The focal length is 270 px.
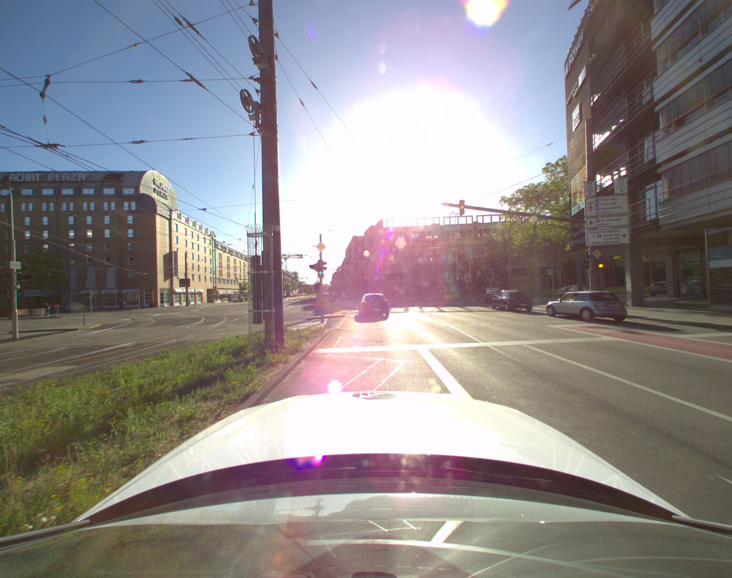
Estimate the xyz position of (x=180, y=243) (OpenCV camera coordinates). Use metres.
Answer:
(-45.65, -10.25, 65.60)

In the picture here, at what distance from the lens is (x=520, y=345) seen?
733 cm

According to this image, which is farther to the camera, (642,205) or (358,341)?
(642,205)

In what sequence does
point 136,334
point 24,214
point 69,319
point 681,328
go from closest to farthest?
point 681,328 < point 136,334 < point 69,319 < point 24,214

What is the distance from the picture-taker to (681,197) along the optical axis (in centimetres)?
1335

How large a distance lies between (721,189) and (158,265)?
243ft

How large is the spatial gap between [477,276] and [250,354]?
2628 inches

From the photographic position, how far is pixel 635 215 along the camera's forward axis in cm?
1829

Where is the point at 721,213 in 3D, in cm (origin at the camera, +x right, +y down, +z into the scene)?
(1503, -313, 1173)

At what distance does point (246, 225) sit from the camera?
6.61 meters

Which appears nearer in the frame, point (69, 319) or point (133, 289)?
point (69, 319)

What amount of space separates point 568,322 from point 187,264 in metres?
79.3

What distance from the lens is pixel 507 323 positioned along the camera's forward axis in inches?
479

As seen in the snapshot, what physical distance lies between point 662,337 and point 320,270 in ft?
42.3

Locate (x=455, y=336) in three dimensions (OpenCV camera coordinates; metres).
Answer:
(2.76, 1.58, 8.96)

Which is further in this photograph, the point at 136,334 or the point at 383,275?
the point at 383,275

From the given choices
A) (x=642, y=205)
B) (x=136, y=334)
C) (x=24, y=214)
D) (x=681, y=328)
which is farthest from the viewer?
(x=24, y=214)

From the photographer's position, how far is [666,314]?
1338cm

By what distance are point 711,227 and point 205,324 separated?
28.5m

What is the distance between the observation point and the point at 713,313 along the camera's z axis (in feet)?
41.1

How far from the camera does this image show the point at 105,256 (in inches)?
2170

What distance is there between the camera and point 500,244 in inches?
1925

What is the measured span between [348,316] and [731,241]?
1967 cm
